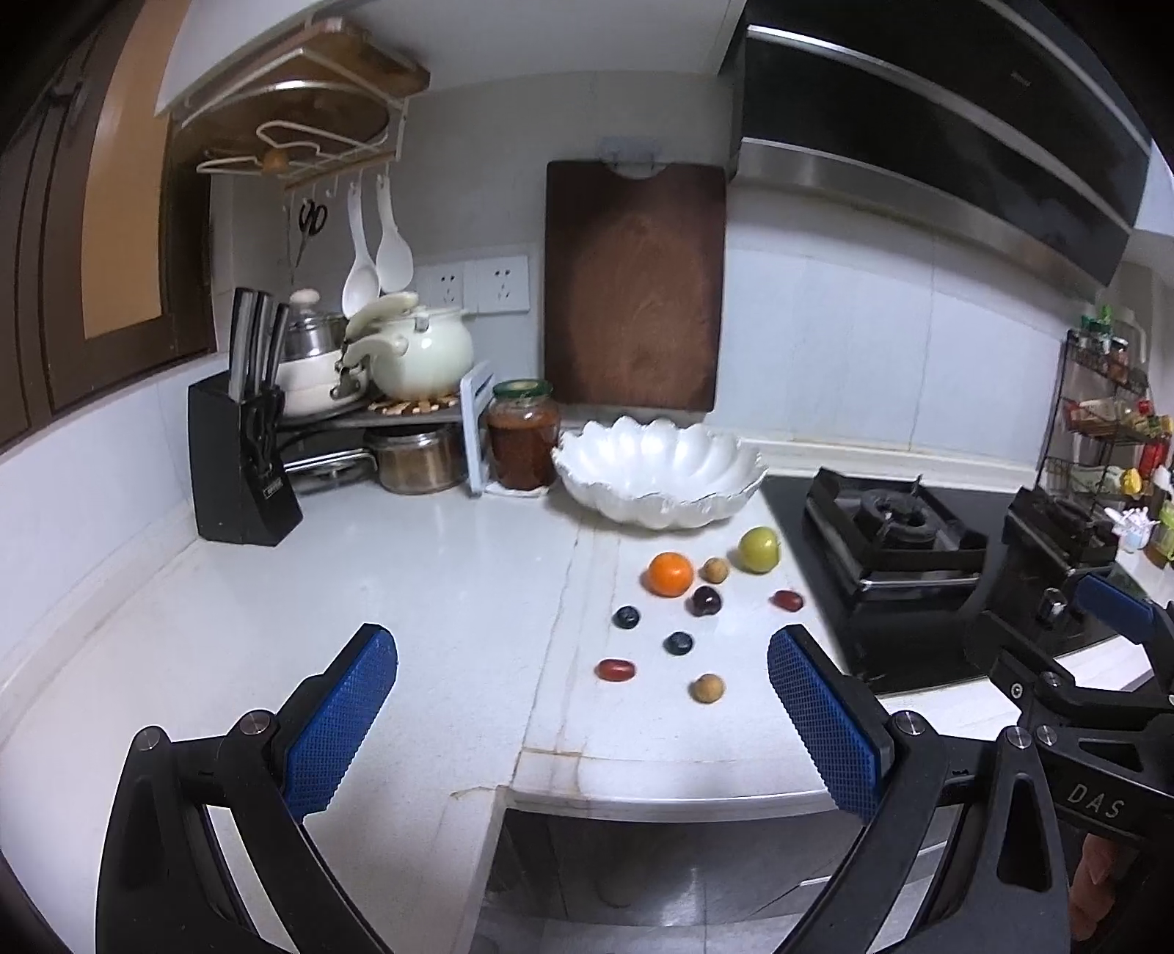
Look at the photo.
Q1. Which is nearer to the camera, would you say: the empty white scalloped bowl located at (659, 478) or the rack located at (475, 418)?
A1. Pretty sure it's the rack.

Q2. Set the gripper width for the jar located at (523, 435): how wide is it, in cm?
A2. 9.5 centimetres, roughly.

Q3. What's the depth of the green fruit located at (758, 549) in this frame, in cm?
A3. I'd say 44.3 centimetres.

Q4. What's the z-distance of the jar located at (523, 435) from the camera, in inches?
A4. I'd say 23.5 inches.

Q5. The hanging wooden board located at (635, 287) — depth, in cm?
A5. About 61.4 centimetres.

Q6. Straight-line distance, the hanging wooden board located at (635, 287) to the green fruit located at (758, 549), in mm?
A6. Straight line: 416 millimetres.

